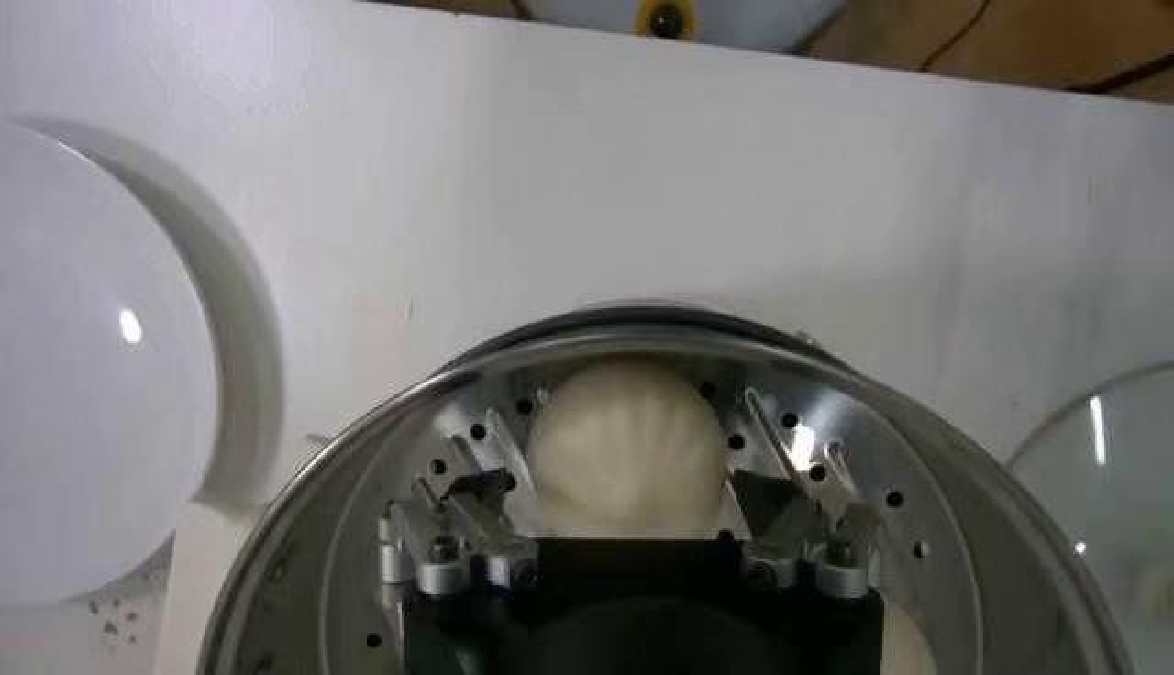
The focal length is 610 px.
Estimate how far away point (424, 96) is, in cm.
38.4
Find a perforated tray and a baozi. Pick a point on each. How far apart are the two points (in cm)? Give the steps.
Perforated tray: pixel (916, 549), depth ≈ 25.0 cm
Baozi: pixel (624, 446), depth ≈ 20.4 cm
Difference across the image ≈ 13.3 cm
Depth difference = 25.0 - 20.4 = 4.6 cm
Total distance = √(difference across the image² + depth difference²) = √(13.3² + 4.6²) = 14.1 cm
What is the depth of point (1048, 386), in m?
0.387
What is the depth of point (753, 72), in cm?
37.6
